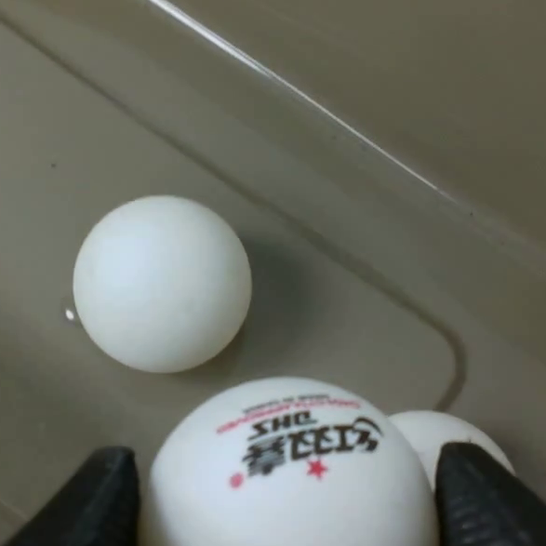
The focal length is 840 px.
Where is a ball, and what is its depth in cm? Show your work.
Pixel: (162, 269)
Opposite edges: (73, 284), (250, 284)
Size in pixels = 250 - 73 = 177 px
True size ≈ 3.7 cm
Depth = focal length · true size / size in pixels = 840 · 3.7 / 177 = 17.6 cm
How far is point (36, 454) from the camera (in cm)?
19.2
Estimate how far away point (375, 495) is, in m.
0.097
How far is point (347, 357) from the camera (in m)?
0.206
